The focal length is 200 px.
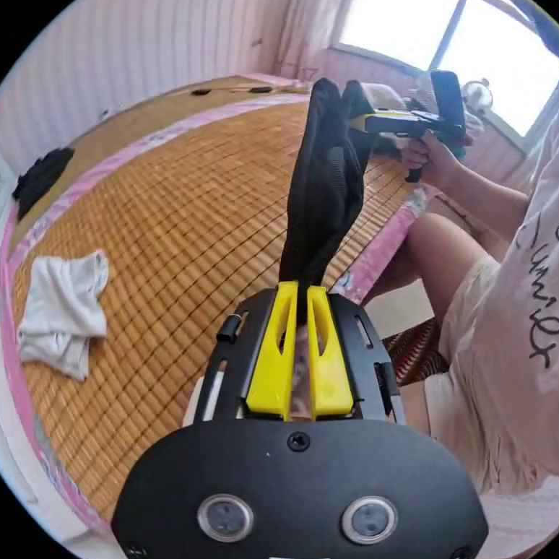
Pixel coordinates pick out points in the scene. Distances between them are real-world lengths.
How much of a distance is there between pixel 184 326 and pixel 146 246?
269mm

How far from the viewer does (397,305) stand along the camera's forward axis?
49.46 inches

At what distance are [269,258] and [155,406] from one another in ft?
1.412

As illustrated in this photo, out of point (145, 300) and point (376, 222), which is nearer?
point (145, 300)

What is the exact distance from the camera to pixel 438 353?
1.426ft

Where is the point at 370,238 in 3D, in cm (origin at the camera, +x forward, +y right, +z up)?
(56.8, 27.1, 12.5)

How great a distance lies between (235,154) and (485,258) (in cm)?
94.4

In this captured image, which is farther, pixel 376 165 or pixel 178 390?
pixel 376 165

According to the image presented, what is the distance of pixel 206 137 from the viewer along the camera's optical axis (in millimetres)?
802

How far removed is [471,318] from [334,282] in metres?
0.361

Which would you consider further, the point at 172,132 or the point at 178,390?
the point at 172,132

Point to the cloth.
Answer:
(326, 178)

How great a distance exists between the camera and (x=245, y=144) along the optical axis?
77.9 centimetres

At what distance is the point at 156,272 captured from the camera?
0.474 metres

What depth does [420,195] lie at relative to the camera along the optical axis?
74.0cm

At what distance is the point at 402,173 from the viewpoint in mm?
785

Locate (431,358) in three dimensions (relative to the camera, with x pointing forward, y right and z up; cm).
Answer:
(44.2, 42.0, -22.5)

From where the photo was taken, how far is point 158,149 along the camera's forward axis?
75.3 cm
